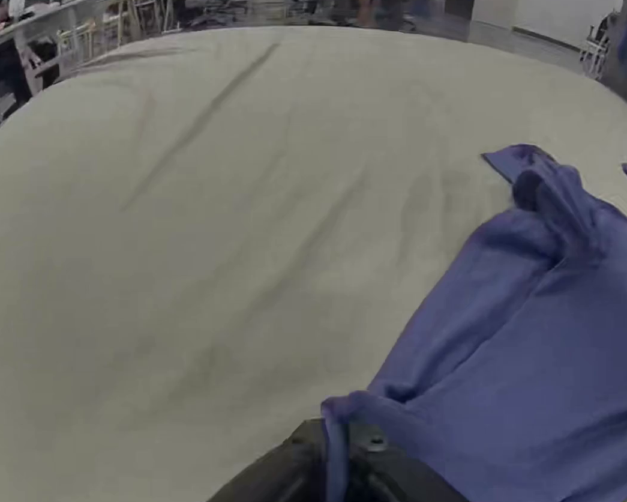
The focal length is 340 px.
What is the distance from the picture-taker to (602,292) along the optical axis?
0.813 ft

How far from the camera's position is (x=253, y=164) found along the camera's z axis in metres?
0.39

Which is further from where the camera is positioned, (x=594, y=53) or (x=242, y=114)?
(x=594, y=53)

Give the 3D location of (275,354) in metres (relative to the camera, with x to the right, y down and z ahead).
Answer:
(-0.026, 0.071, 0.226)

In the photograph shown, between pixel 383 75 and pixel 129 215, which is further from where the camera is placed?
pixel 383 75

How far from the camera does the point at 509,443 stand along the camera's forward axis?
0.575 feet

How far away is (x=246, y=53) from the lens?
0.76 m

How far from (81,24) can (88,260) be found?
5.23m

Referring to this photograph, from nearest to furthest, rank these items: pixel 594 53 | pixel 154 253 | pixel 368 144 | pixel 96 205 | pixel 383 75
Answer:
1. pixel 154 253
2. pixel 96 205
3. pixel 368 144
4. pixel 383 75
5. pixel 594 53

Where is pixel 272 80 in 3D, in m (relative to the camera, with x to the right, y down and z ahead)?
(-0.080, -0.320, 0.592)

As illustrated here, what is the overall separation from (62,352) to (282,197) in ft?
0.82

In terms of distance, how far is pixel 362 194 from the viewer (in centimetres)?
34.6

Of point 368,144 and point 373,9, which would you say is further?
point 373,9

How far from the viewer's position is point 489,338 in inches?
8.92

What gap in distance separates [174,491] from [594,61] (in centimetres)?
702.9

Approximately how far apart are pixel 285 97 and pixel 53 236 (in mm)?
400

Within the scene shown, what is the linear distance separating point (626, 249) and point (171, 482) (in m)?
0.47

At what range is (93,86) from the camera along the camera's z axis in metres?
0.69

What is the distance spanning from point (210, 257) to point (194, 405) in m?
0.13

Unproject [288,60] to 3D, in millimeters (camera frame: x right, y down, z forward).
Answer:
(-59, -427, 693)

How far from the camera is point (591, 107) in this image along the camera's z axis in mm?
660

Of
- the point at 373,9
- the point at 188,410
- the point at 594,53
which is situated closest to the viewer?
the point at 188,410

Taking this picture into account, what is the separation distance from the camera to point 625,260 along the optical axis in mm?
263
